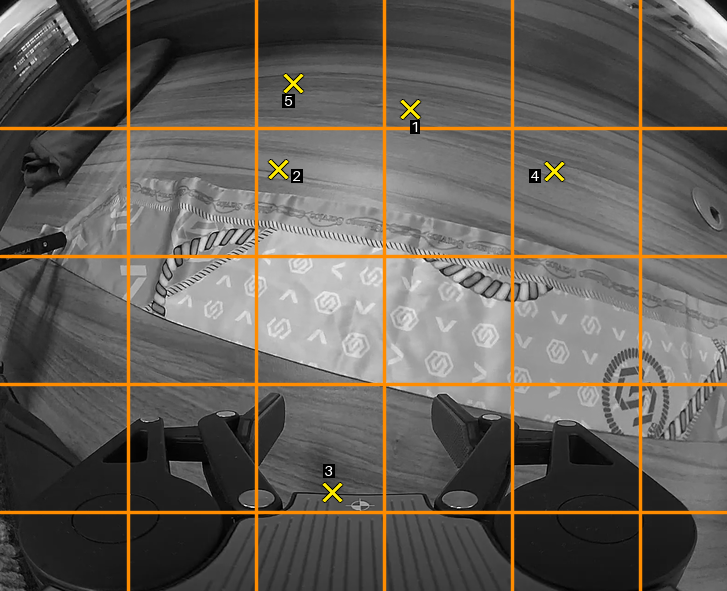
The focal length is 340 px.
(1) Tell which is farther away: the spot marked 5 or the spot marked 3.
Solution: spot marked 5
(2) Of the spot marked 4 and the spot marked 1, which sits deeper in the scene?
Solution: spot marked 1
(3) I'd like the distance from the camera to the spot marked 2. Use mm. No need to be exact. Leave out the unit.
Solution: 309
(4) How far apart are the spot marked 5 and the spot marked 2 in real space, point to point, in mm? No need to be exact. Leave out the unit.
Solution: 157
